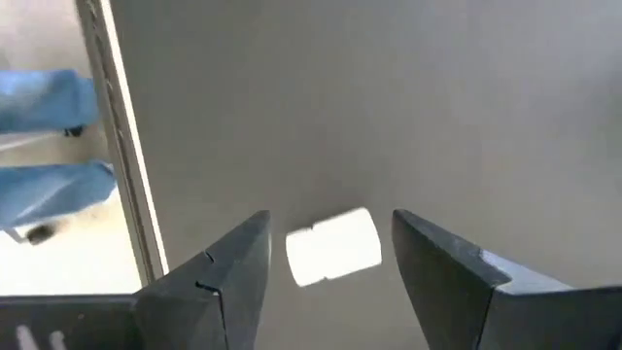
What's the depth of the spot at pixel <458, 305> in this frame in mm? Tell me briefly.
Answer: 69 mm, roughly.
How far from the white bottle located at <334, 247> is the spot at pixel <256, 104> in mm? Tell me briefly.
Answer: Close to 119 mm.
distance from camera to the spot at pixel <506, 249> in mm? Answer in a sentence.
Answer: The depth is 239 mm.
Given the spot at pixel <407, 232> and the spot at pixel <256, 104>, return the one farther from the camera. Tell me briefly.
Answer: Looks like the spot at pixel <256, 104>.
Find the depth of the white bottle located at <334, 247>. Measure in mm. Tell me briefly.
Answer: Close to 219 mm.
